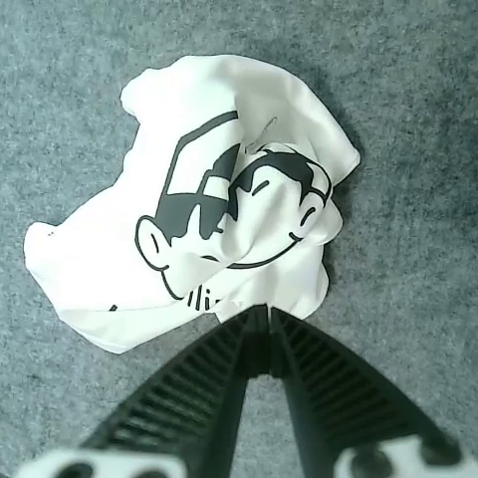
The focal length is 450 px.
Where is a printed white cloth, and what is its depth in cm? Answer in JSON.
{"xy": [218, 216], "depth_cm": 19.1}
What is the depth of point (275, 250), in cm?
22.2
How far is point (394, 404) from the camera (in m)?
0.09
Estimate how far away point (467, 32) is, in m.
0.25
